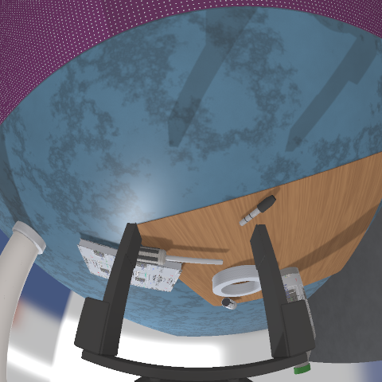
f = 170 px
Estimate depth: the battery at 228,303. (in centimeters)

It's 36.9 cm away.

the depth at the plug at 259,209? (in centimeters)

17.3 cm.

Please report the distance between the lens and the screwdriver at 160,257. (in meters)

Somewhere near 0.222 m.

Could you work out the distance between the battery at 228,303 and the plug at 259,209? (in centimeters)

Approximately 32.9 cm.

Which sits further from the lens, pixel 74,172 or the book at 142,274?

I think the book at 142,274.

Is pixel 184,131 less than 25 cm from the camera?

yes

